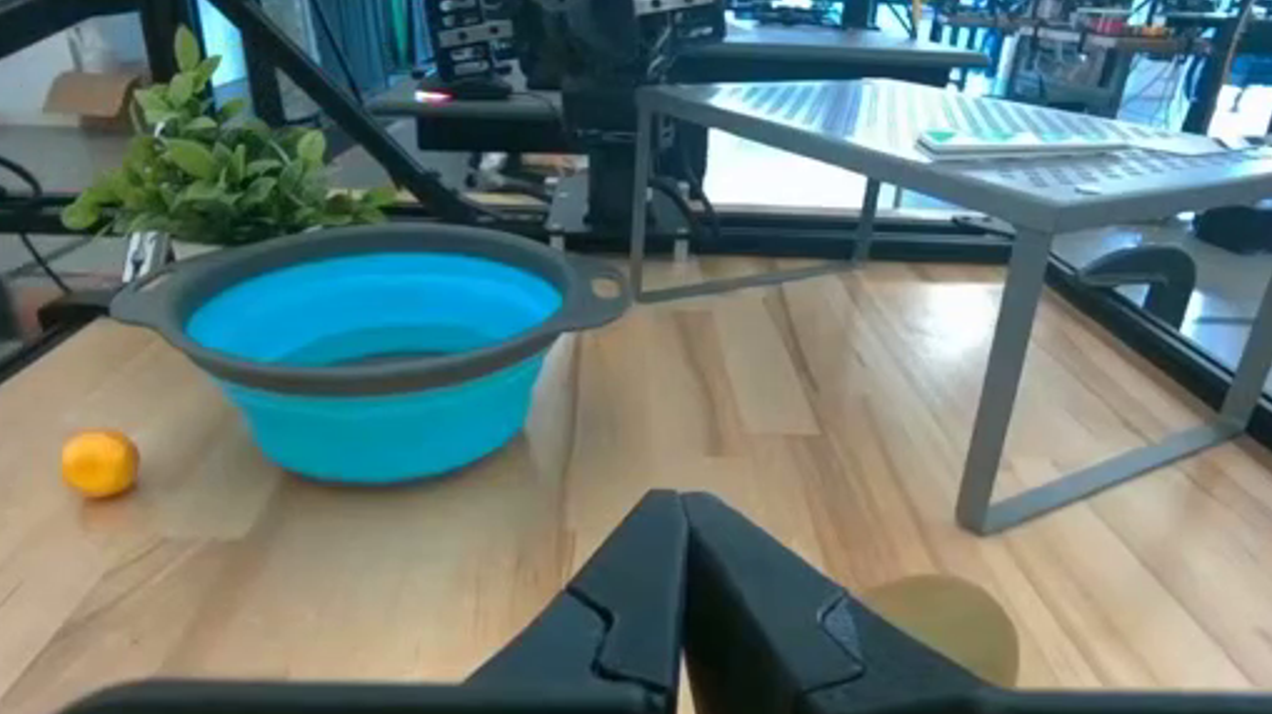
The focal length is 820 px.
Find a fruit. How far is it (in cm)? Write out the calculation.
Pixel: (98, 453)
Endpoints: (99, 430), (99, 498)
Size in the image = 498 − 430 = 68 px
True size ≈ 3.0 cm
Depth = focal length × true size / size in the image = 820 × 3.0 / 68 = 36.2 cm
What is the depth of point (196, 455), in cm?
40.5
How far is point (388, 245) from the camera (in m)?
0.481
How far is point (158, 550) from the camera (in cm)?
34.1
